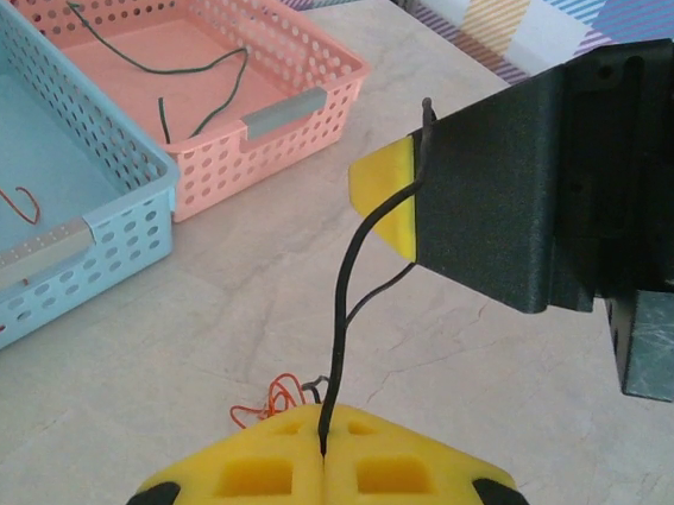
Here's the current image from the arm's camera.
What's the camera's distance to the surface at [157, 73]?
Around 470 mm.

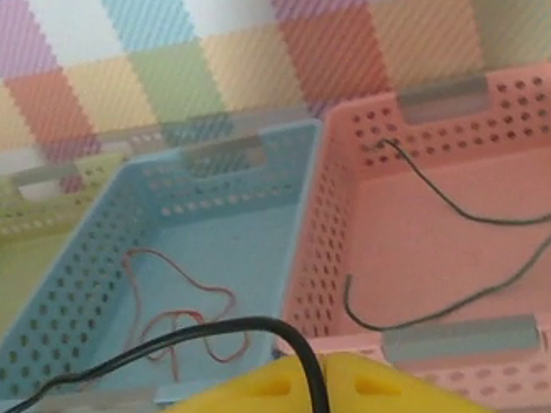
What's the camera's distance to the surface at [168, 32]?
Around 639 mm.

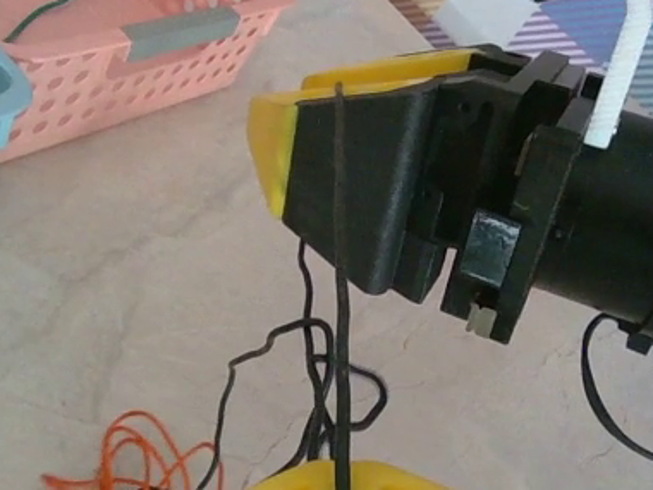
What's the camera's distance to the surface at [576, 19]?
Around 649 mm.

